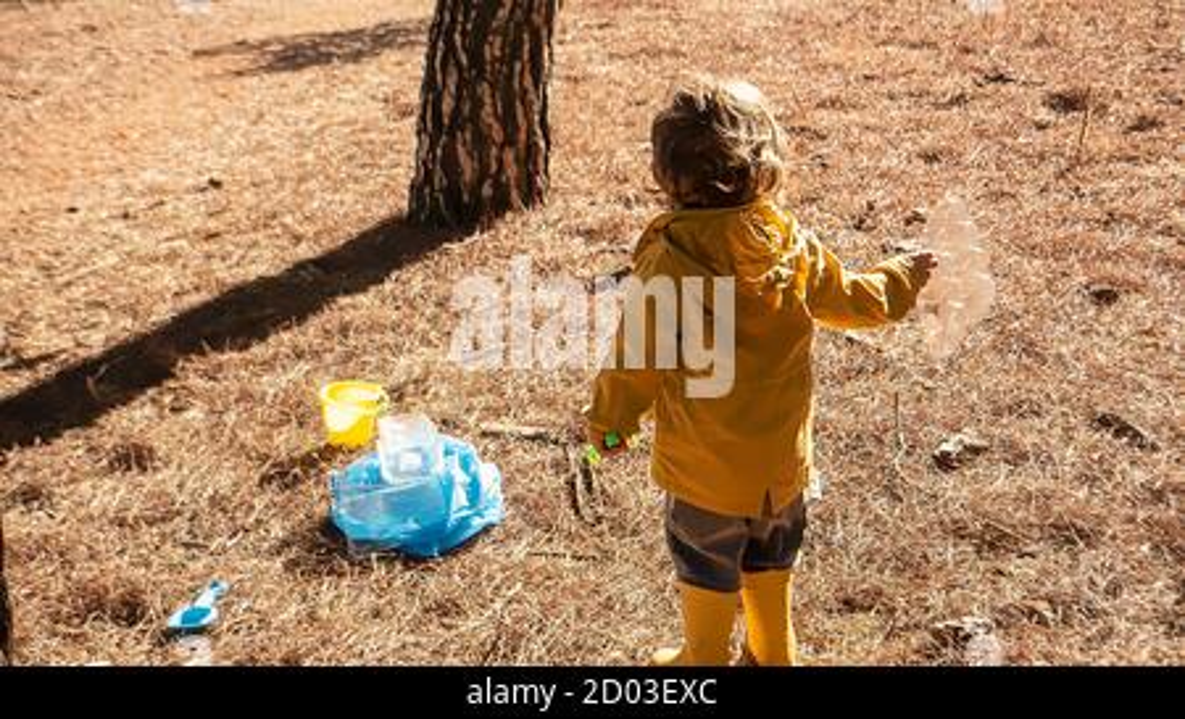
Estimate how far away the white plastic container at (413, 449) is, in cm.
437.5
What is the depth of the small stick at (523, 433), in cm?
486.5
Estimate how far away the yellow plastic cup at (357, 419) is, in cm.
477.7
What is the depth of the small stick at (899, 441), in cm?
457.8
